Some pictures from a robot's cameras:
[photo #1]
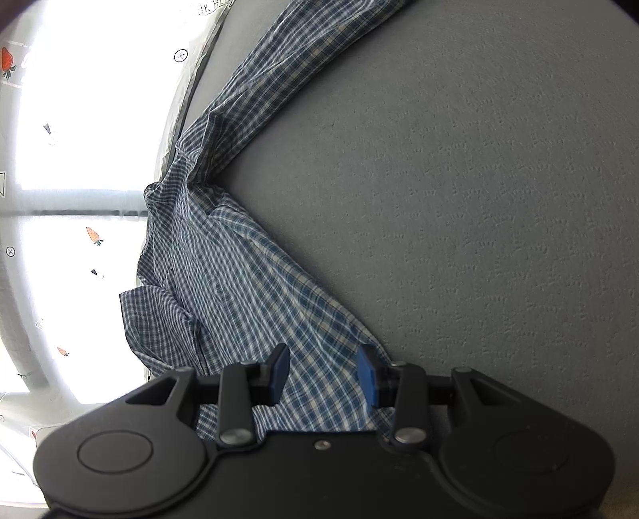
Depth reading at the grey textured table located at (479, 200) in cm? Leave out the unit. 10.6
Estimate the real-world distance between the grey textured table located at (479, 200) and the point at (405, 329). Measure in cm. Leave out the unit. 6.7
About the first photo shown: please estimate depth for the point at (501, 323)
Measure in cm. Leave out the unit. 10.0
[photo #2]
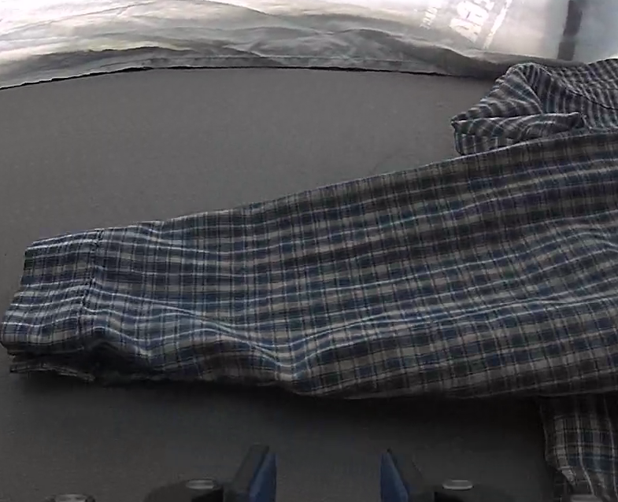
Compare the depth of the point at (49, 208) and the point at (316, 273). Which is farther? point at (49, 208)
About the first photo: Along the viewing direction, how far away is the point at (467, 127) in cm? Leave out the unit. 10.5
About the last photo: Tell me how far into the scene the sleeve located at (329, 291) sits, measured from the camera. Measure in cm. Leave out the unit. 26.4
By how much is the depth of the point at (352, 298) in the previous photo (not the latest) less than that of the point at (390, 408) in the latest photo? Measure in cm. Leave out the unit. 7.3
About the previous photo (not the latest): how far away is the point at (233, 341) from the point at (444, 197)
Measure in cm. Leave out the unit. 23.1
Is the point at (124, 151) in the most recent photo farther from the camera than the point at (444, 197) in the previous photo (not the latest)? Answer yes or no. Yes
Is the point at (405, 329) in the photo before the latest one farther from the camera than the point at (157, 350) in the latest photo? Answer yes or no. No
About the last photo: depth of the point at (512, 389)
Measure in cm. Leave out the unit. 20.6
